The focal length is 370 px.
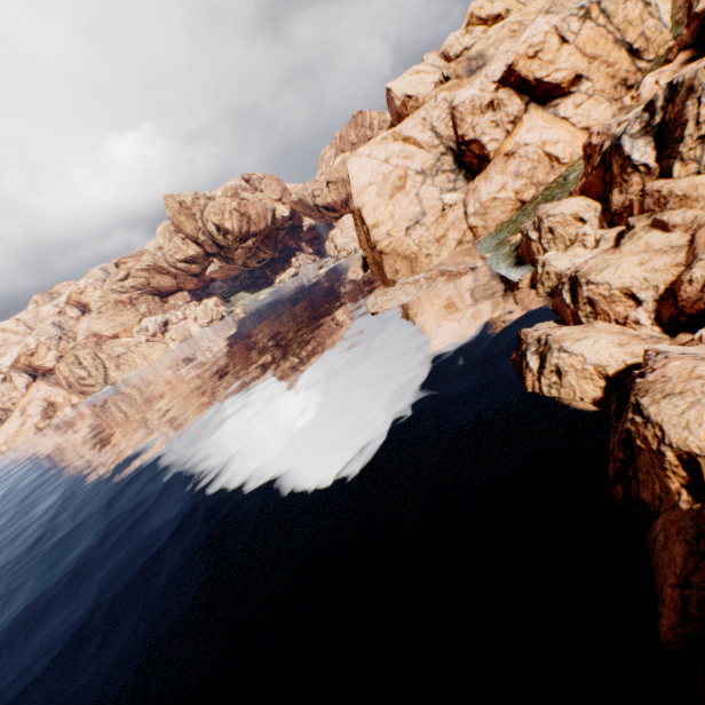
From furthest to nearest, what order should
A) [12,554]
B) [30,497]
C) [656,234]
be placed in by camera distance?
1. [30,497]
2. [12,554]
3. [656,234]

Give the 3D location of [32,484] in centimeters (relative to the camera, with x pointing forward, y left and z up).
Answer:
(5372, 4765, -1972)

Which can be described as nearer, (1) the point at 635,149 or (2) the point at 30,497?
(1) the point at 635,149

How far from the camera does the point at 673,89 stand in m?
21.8

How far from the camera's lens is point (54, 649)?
18.8 metres

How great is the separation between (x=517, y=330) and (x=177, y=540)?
83.3ft

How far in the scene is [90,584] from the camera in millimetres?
22551

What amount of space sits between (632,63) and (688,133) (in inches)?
1623

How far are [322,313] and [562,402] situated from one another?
154 feet

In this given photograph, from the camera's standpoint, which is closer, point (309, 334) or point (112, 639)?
point (112, 639)

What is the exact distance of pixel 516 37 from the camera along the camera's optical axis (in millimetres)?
54504

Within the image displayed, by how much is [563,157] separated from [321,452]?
154ft

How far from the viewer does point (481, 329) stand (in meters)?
27.4

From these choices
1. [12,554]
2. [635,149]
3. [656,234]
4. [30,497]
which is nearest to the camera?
[656,234]

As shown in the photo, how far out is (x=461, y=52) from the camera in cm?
6700

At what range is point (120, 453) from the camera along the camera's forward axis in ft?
148

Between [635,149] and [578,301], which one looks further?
[635,149]

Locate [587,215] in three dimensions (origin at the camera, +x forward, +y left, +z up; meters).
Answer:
(26.85, -17.03, 9.89)

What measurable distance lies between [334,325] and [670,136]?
1410 inches

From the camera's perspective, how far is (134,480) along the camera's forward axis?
3483 cm

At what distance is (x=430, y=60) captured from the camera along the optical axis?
71779mm

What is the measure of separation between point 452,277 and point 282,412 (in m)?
23.7

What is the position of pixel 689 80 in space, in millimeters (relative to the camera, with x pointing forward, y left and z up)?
(20613, -18597, 14989)
